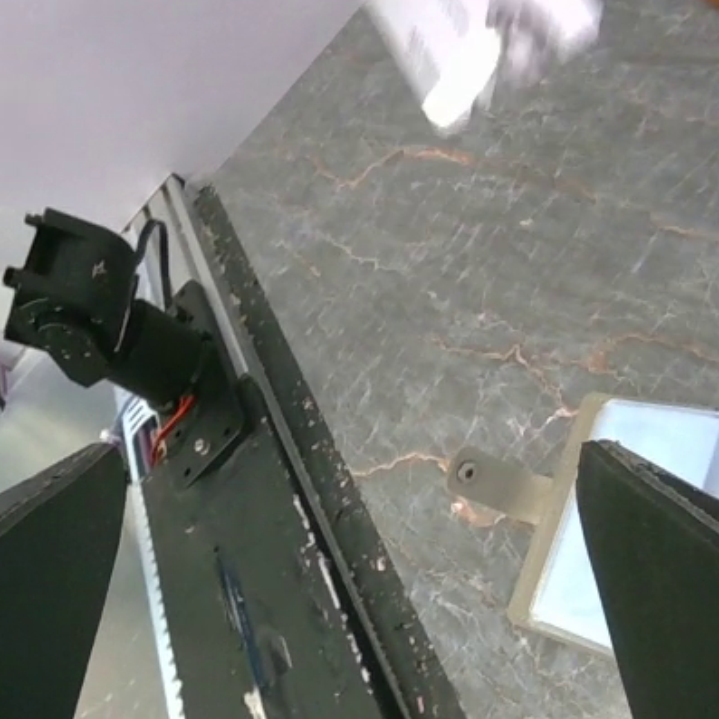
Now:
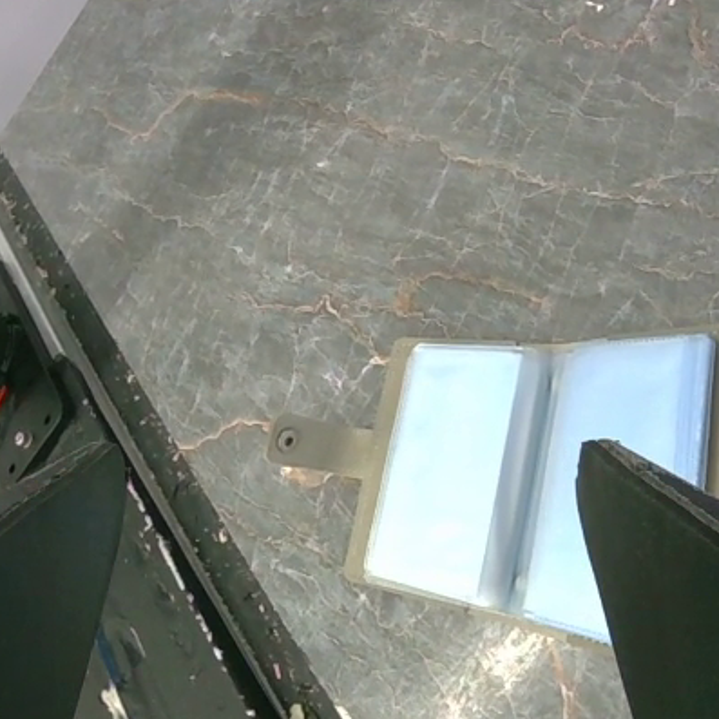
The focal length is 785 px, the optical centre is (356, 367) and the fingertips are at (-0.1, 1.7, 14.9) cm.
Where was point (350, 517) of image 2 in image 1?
[519, 560]
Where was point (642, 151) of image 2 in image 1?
out of view
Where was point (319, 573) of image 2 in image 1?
[480, 611]
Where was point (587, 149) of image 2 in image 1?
out of view
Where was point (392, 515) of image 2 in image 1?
[563, 563]
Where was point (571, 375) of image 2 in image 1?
out of view
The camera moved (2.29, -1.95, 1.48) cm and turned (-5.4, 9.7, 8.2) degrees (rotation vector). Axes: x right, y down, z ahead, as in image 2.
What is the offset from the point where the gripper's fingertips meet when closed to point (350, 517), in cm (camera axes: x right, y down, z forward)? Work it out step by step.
In image 1: (519, 560)
Lens distortion: small
Without the rotation = (519, 560) rotated by (5.4, -9.7, -8.2) degrees = (402, 465)
Disparity in x = 402 − 350 = 52 px
Pixels from centre = 402 − 356 = 46 px
Depth = (focal length × move right − pixels from centre × move ahead) / disparity = (785 × 2.29 − 46 × 1.48) / 52 = (1797.65 − 68.08) / 52 = 1729.57 / 52 = 33.3 cm
Right of the camera = (x − centre x) × depth / focal length = (350 − 356) × 33.3 / 785 = -0.3 cm
Down from the camera = (y − centre y) × depth / focal length = (517 − 367) × 33.3 / 785 = 6.4 cm
Offset = (right, down, depth) − fingertips = (-0.3, 6.4, 33.3) − (-0.1, 1.7, 14.9) = (-0.2, 4.7, 18.4) cm
Between the fingers? no
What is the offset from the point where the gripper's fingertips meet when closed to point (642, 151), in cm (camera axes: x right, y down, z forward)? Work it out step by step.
In image 1: out of view, so can't triangulate
Depth by eye ≈ 30.0 cm
Right of the camera = (x − centre x) × depth / focal length = (642 − 356) × 30.0 / 785 = 10.9 cm
Down from the camera = (y − centre y) × depth / focal length = (151 − 367) × 30.0 / 785 = -8.3 cm
Offset = (right, down, depth) − fingertips = (10.9, -8.3, 30.0) − (-0.1, 1.7, 14.9) = (11.0, -10.0, 15.1) cm
Between the fingers? no
